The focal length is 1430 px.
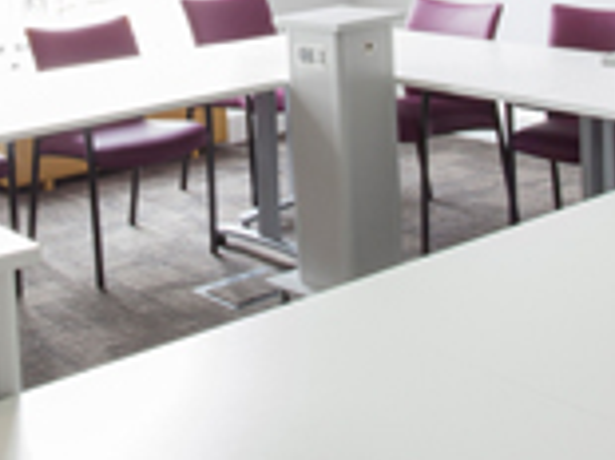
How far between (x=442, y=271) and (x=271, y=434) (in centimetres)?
79

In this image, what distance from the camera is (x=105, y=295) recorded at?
5.03 metres

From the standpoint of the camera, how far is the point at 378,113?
4557 millimetres

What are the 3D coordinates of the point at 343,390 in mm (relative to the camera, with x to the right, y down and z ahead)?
(50, 232, 2082)

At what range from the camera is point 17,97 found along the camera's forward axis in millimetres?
4558

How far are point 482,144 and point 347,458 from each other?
550 centimetres

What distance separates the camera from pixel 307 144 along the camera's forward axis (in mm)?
4555

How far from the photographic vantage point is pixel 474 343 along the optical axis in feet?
7.42

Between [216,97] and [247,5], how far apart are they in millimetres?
1783

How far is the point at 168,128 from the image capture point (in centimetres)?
529

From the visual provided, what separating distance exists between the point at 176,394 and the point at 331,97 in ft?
8.06

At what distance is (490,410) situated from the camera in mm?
1993

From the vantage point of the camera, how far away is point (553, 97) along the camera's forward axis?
4.20 metres

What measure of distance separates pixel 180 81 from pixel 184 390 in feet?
8.86

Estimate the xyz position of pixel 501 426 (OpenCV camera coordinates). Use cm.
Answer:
(26, 26, 194)

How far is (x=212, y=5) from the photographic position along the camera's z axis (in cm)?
601

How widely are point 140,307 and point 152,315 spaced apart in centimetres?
11

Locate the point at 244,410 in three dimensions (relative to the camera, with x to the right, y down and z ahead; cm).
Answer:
(-9, 25, 203)
